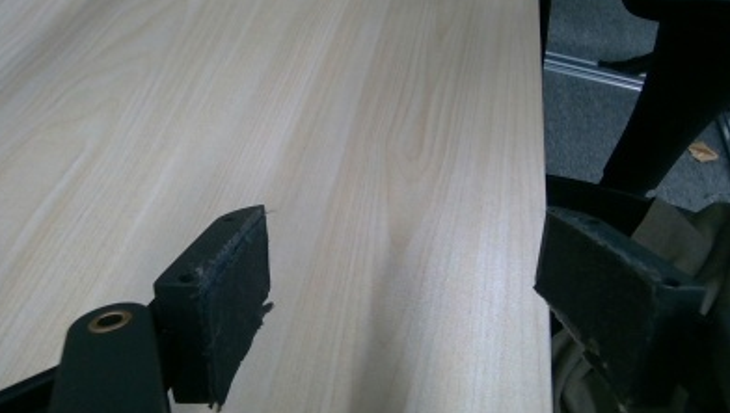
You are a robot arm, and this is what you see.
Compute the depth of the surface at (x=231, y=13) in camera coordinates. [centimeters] ~26.2 centimeters.
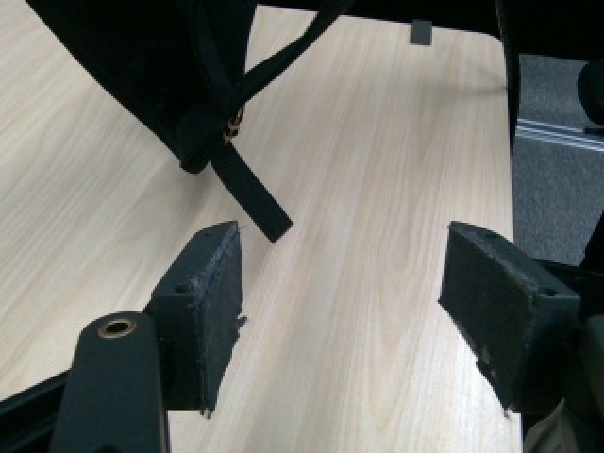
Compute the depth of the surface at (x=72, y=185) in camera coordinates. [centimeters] ~30.1 centimeters.
